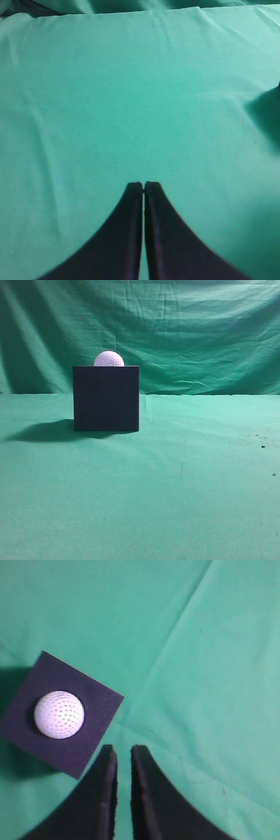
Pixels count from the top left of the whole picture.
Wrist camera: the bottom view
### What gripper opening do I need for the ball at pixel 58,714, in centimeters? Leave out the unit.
4.2

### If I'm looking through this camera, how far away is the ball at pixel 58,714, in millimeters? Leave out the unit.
253

